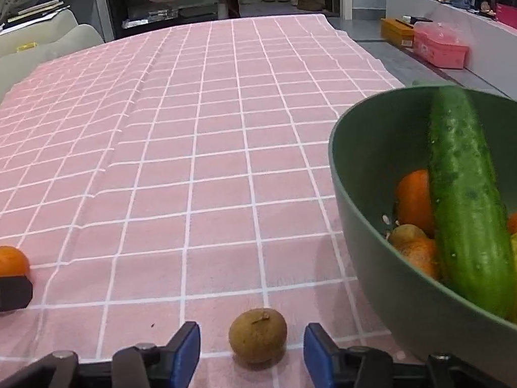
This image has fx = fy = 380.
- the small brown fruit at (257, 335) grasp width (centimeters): 2.7
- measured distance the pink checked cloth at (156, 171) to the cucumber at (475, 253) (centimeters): 25.7
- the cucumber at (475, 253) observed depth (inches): 5.1
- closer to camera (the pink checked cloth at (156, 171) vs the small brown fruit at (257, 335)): small brown fruit
